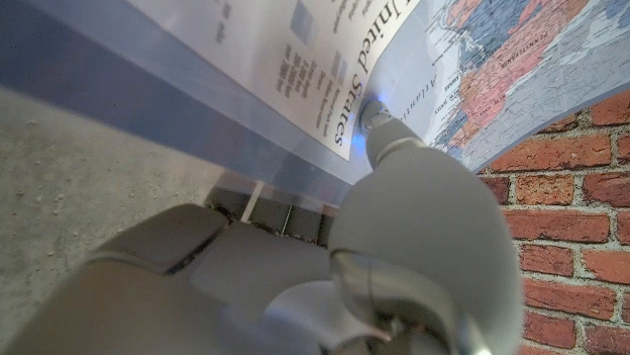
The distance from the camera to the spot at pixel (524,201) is 46.5 cm.
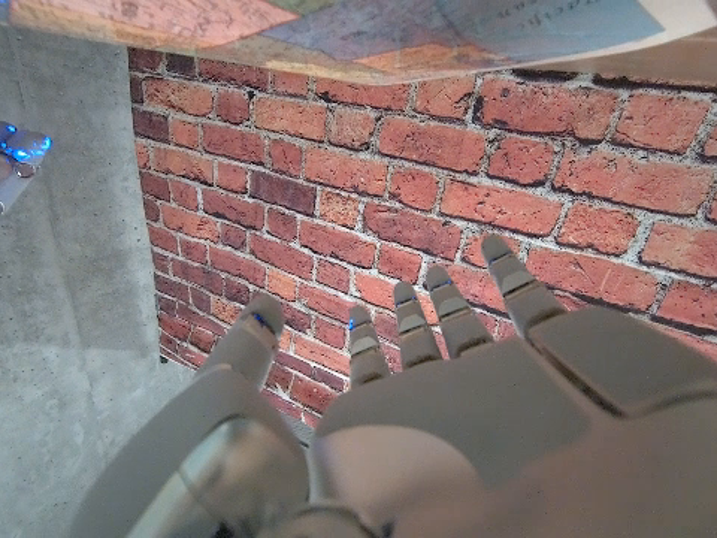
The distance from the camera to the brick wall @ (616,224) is 47.2 cm.
